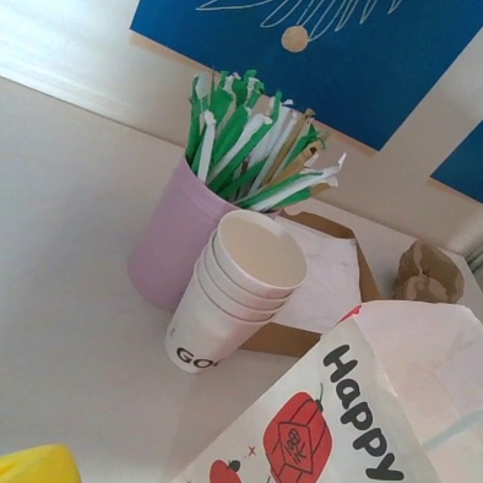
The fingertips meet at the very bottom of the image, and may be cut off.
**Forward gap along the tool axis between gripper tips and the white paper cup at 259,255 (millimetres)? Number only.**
300

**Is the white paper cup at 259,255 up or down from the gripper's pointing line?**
down

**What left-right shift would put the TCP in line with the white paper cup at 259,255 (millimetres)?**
left 46

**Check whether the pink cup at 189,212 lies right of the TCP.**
No.

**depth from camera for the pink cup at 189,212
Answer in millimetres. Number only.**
434

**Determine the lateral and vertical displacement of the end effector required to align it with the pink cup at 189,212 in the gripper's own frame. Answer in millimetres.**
left 113, down 54

